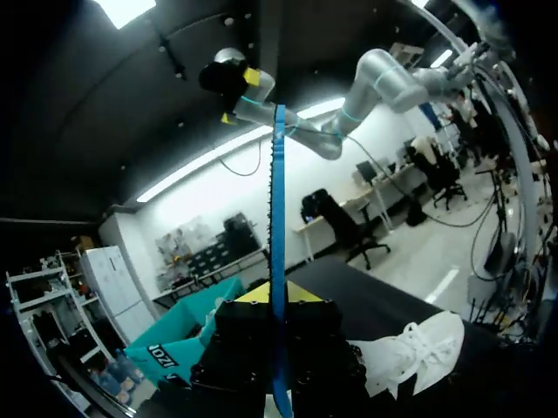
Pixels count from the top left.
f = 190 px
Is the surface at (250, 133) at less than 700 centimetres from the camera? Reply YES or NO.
YES.
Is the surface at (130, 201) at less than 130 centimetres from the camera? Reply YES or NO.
NO.
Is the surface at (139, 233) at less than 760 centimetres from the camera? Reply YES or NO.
YES.
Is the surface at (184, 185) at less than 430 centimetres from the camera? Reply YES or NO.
YES.
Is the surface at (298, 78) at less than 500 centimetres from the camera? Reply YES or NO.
YES.
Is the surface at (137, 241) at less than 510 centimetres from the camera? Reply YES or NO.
YES.
